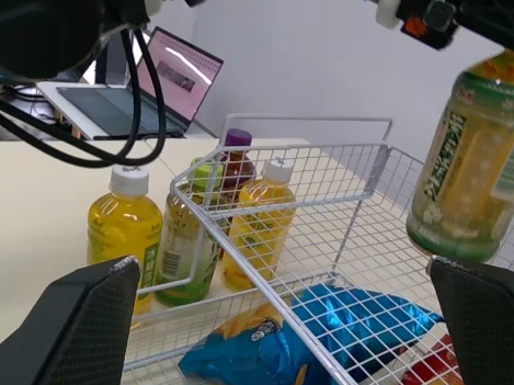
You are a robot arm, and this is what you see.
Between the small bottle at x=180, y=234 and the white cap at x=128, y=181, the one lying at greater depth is the small bottle.
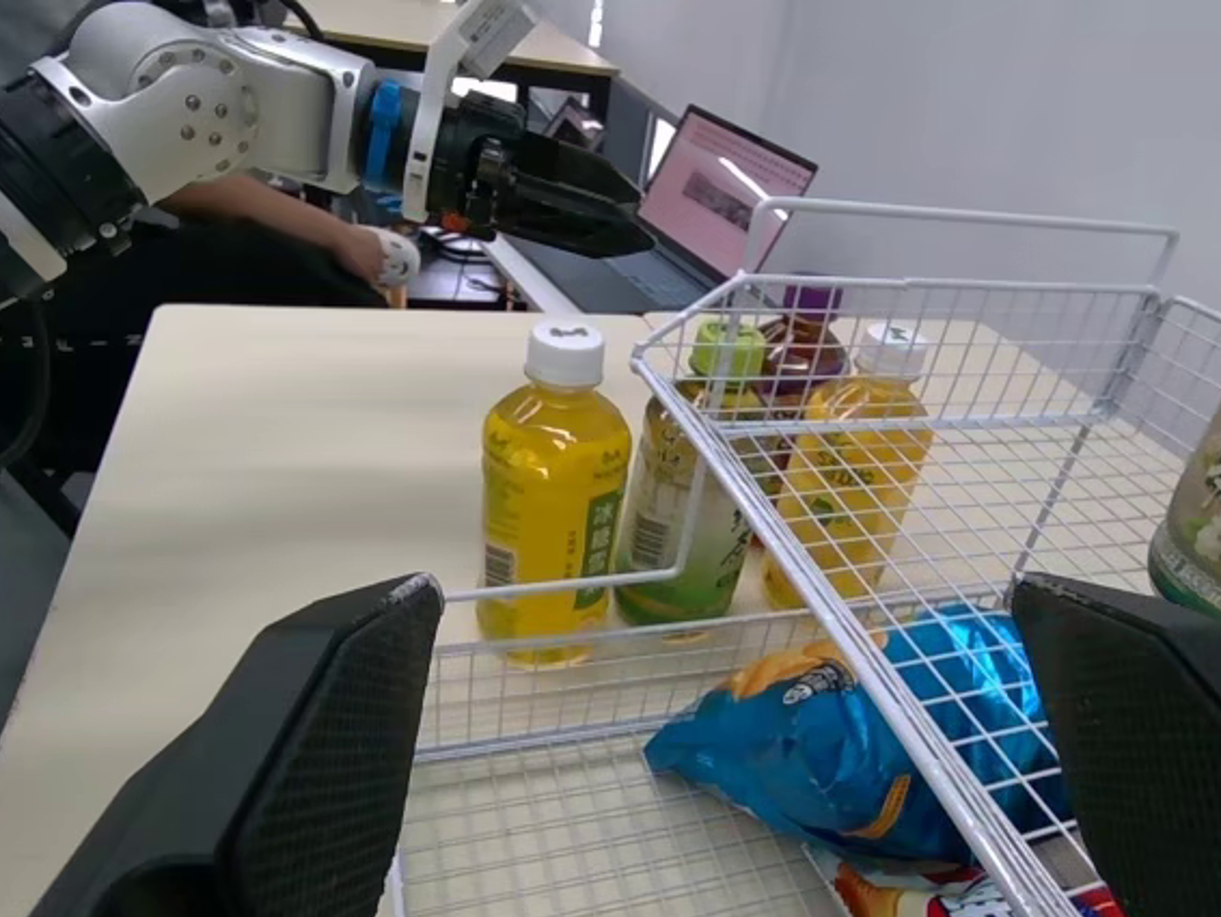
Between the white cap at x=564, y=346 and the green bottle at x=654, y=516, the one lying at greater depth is the green bottle.
